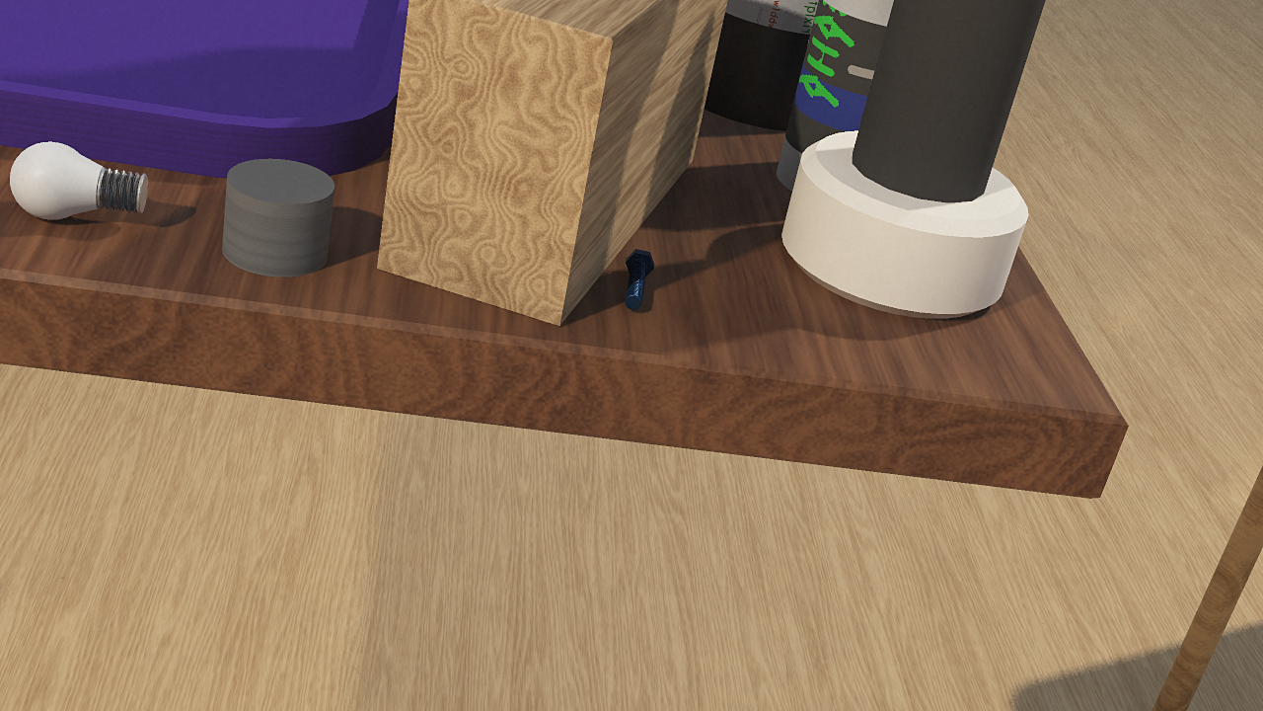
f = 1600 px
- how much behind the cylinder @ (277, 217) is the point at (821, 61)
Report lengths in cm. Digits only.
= 11.2
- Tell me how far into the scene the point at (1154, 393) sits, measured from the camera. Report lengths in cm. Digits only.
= 214.4
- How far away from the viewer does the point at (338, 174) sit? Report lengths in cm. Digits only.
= 52.0
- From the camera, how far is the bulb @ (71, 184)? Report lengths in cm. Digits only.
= 44.7
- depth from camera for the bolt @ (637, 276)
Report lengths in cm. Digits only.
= 48.1
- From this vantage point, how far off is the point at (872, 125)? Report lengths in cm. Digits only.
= 50.3
